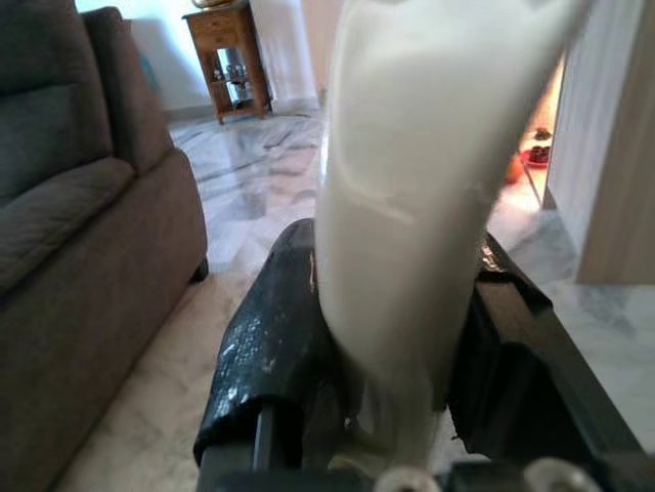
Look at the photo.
[request] How far back from the lens is point column 51, row 280 (millimetres)?
[reply] 835 mm
[request] Distance of point column 629, row 155 from the lens (millimetres)?
[reply] 906 mm
[request] How far are point column 73, row 202 and point column 33, row 361 from each other (millimetres)?
[reply] 328 mm
[request] For this image, determine the depth of point column 641, row 217. Give it in millimetres.
[reply] 984 mm
[request] depth of point column 41, row 461
Give it in millimetres.
[reply] 825 mm
[request] I want the one farther from the camera, point column 33, row 361 or point column 110, row 208.
[reply] point column 110, row 208
